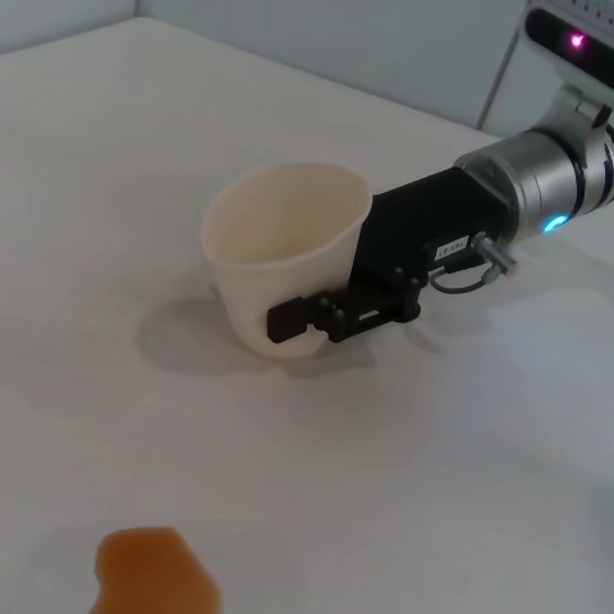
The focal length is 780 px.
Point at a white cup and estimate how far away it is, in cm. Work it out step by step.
Location: (283, 229)
Edges: (247, 345), (302, 164)
Apparent size = √((302 - 247)² + (345 - 164)²) = 189 px
True size ≈ 9.5 cm
Depth = focal length · true size / apparent size = 780 · 9.5 / 189 = 39.2 cm
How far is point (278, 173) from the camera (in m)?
0.391
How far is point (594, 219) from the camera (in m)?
0.683
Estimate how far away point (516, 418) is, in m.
0.409
